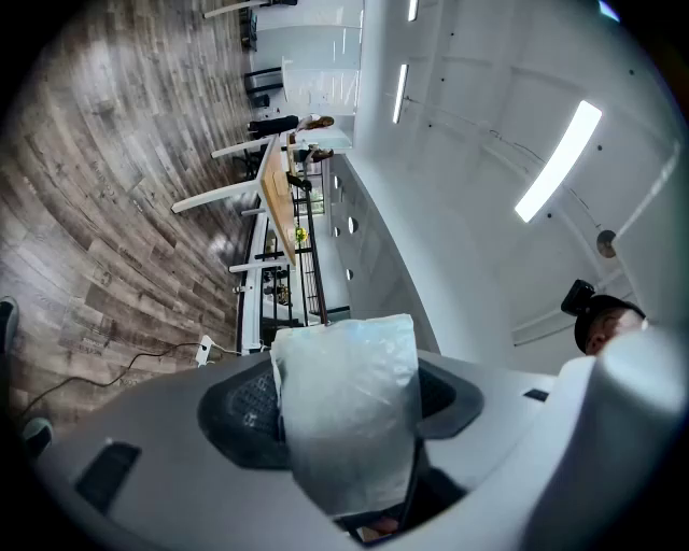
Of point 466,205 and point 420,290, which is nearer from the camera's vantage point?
point 420,290

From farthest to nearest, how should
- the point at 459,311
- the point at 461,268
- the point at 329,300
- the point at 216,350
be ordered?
the point at 329,300 > the point at 461,268 > the point at 459,311 > the point at 216,350

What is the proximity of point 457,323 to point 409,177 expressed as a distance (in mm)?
3408

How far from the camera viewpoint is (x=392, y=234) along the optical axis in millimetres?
2307

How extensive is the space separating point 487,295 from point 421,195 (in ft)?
7.413

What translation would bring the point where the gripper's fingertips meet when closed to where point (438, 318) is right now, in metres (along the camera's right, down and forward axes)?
(1.072, 0.470, 1.568)

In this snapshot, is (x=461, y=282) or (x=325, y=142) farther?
(x=325, y=142)

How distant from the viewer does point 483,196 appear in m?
1.967

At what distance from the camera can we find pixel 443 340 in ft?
5.059

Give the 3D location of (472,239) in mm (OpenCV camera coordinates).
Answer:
(2143, -559, 2297)

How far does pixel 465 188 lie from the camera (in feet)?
7.401

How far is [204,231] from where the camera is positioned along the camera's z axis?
114.1cm

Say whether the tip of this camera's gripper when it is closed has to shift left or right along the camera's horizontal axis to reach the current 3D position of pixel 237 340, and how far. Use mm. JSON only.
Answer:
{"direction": "left", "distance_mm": 1134}

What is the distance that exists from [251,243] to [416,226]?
2530mm

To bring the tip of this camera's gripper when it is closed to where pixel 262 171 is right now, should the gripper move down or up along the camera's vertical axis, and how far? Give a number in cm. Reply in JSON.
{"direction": "up", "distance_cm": 69.8}

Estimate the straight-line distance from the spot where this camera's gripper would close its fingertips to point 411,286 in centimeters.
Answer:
200.5

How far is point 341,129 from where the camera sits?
342.4 centimetres

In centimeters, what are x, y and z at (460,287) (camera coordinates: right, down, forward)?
(155.0, 20.6, 190.7)

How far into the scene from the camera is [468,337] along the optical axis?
1.581 meters

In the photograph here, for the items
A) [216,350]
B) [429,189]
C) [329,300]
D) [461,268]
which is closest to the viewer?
[216,350]

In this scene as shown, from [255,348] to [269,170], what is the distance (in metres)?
1.667

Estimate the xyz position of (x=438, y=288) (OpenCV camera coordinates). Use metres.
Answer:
(1.192, 0.208, 1.886)

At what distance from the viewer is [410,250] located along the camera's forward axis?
2179 mm

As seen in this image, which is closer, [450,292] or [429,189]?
[450,292]

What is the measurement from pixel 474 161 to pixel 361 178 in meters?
2.178

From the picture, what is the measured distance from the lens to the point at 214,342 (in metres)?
1.088

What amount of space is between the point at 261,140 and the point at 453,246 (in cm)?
289.0
